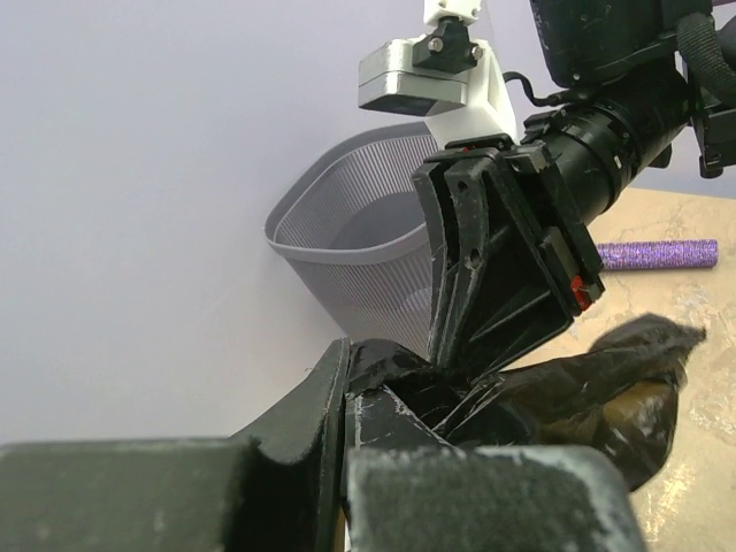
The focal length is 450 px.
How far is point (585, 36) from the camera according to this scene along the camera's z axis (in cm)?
20.4

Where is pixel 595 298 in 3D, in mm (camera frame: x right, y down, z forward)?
(106, 9, 214)

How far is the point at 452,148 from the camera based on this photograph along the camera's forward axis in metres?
0.22

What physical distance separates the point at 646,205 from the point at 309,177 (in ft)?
1.81

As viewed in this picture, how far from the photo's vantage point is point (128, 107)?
18.27 inches

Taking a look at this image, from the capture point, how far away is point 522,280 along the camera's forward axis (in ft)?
0.70

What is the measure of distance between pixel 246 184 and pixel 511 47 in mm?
539

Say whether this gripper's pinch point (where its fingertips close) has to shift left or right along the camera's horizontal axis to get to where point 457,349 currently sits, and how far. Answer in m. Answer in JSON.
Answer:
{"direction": "right", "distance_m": 0.046}

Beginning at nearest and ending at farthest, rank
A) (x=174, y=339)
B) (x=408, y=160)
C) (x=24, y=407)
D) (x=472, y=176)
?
(x=472, y=176) < (x=24, y=407) < (x=174, y=339) < (x=408, y=160)

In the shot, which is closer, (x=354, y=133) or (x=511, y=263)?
(x=511, y=263)

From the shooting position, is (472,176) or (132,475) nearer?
(132,475)

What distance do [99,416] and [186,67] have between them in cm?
41.0

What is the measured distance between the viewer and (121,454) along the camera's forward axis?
0.03m

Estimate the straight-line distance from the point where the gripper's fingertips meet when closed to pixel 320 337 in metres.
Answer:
0.56

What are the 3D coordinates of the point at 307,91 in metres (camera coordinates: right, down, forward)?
(-0.090, -0.249, 0.591)

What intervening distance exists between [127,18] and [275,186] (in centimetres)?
23.5

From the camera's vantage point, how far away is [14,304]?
0.44m

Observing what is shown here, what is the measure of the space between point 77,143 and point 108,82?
6.9 cm

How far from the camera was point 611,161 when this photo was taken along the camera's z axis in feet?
0.71

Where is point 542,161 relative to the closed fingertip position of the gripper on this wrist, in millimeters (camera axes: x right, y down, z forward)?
(78, -74, 38)

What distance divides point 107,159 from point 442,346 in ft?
1.40

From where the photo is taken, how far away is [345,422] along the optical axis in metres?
0.09

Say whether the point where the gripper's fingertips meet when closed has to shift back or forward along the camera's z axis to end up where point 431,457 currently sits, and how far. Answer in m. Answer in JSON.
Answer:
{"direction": "back", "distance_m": 0.115}

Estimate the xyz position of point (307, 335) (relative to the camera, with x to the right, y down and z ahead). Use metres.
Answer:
(-0.103, 0.085, 0.684)

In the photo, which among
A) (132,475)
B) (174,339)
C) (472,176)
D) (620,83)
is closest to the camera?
(132,475)

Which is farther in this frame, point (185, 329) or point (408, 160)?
point (408, 160)

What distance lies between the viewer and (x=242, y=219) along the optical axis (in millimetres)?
573
